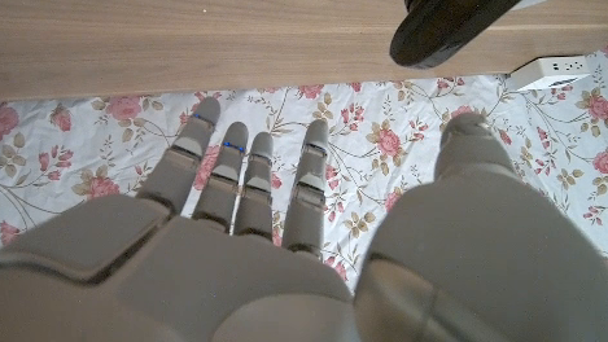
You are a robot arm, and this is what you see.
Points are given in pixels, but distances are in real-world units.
Operator: Distance, the spot at 69,96 to the spot at 56,80?
Robot: 2.0 in
Operator: Work out how much farther the spot at 69,96 lies from the camera than the spot at 40,22 does.
Robot: 6.2 in
Operator: Out of the spot at 113,184 and the spot at 357,200, which one is the farther away?
Robot: the spot at 357,200
Operator: Tell me the distance from the viewpoint to the spot at 545,25.
Robot: 22.1 in
